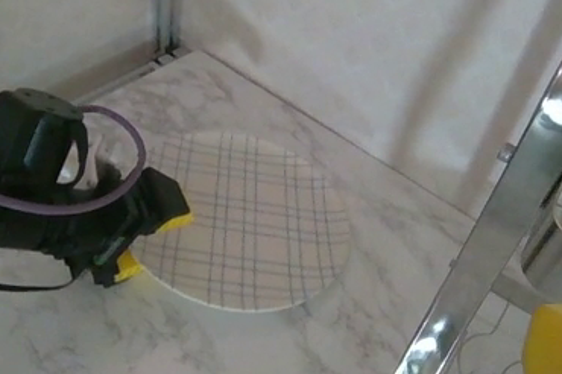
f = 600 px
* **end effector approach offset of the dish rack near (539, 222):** 0.119 metres.
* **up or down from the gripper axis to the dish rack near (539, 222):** Down.
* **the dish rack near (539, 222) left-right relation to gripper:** Right.
